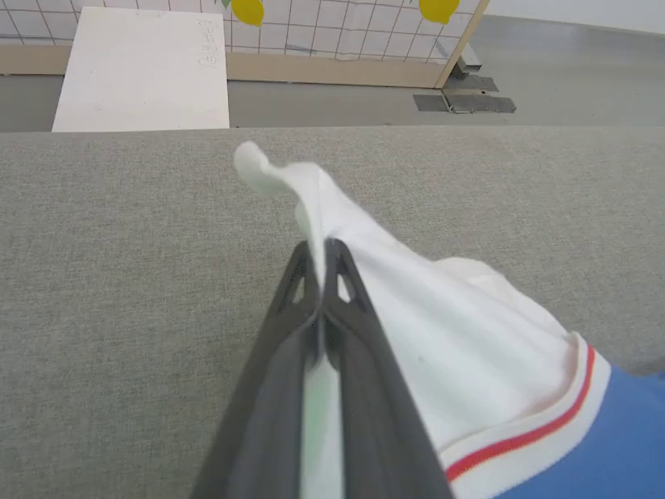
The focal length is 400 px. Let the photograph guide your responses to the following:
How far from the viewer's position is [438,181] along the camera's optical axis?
0.264 meters

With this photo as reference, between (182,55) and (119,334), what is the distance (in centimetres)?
52.8

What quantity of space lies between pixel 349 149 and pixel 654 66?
4.500ft

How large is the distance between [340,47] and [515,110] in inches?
17.95

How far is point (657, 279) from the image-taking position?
0.842 ft

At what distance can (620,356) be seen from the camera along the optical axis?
0.728 feet

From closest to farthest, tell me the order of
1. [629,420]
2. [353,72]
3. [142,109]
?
[629,420] < [142,109] < [353,72]

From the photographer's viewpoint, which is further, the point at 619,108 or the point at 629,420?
the point at 619,108

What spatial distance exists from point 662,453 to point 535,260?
0.110m

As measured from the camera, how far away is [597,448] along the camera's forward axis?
189 mm

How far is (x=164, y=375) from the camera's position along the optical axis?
0.561 ft

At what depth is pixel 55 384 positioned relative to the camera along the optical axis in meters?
0.160

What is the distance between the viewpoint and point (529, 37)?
3.476 ft

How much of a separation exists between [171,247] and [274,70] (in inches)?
25.59

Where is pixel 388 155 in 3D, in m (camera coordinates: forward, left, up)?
(0.270, -0.038, 0.065)

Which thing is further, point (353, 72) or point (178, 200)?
point (353, 72)

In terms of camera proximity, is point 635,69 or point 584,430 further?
point 635,69

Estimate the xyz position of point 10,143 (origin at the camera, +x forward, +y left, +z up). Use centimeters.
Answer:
(22.3, 19.9, 6.5)

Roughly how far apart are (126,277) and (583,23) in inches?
50.28

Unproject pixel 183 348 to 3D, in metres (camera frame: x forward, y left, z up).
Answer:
(0.178, 0.068, -0.045)

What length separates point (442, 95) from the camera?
0.876m

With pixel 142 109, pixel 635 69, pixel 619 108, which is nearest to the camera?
pixel 142 109

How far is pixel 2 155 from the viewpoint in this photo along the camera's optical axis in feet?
0.706
